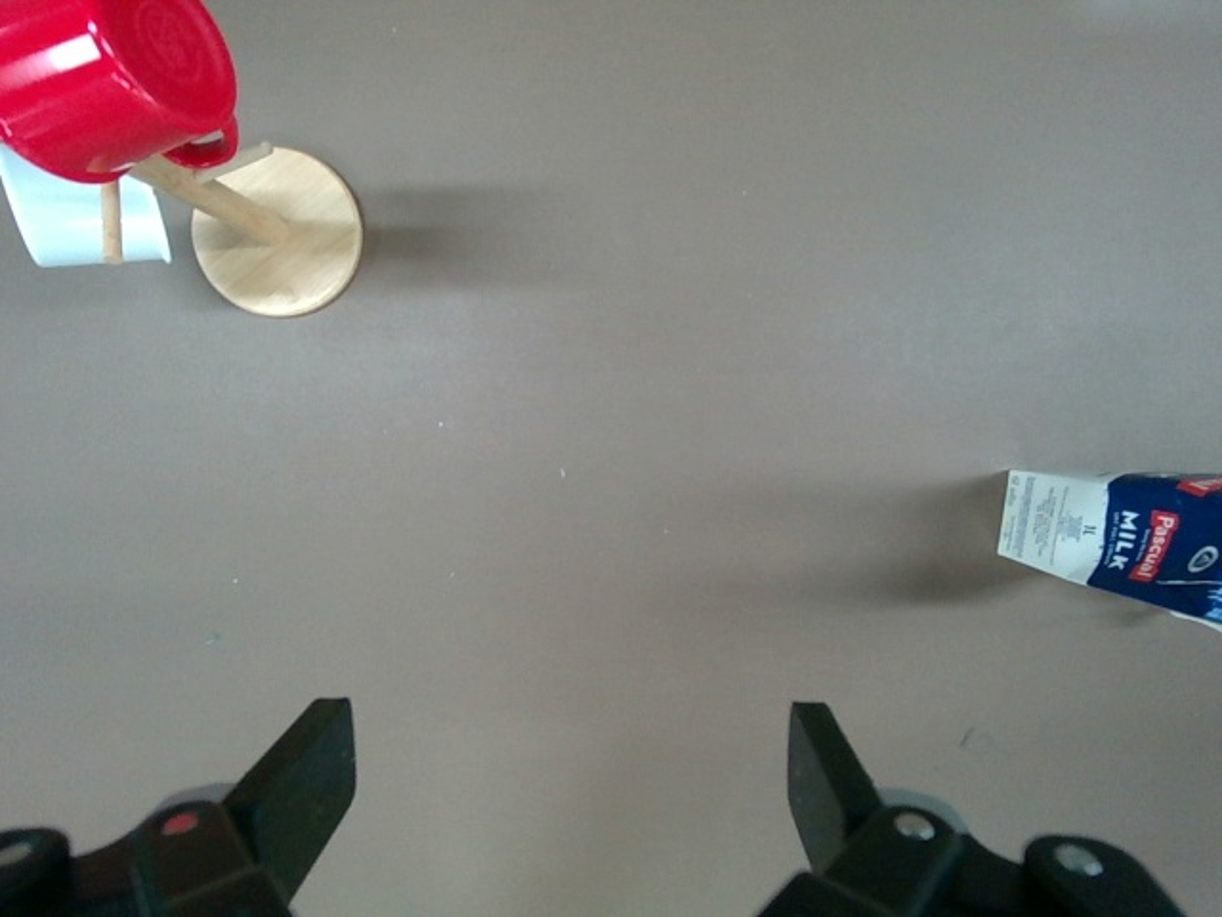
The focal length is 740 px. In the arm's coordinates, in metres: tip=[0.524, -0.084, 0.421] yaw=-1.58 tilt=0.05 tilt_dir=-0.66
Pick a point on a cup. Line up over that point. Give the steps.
Cup: at (111, 85)
Where the gripper would land: (589, 519)
Offset right in the image ≈ -0.170 m
Offset up in the image ≈ 0.202 m
Image right, in the arm's axes = (cos(yaw), sin(yaw)) = (cos(-1.58), sin(-1.58)) = (-0.009, -1.000)
Image up, in the arm's axes = (-sin(yaw), cos(yaw)) = (1.000, -0.009)
Move = offset right × image right + offset up × image up = -0.170 × (-0.009, -1.000) + 0.202 × (1.000, -0.009) = (0.204, 0.168) m
New position = tip + move = (0.524, -0.084) + (0.204, 0.168) = (0.728, 0.084) m
Length of the move = √(0.204² + 0.168²) = 0.264 m
Already lined up (within 0.02 m)? 0.264 ≥ 0.02, so no
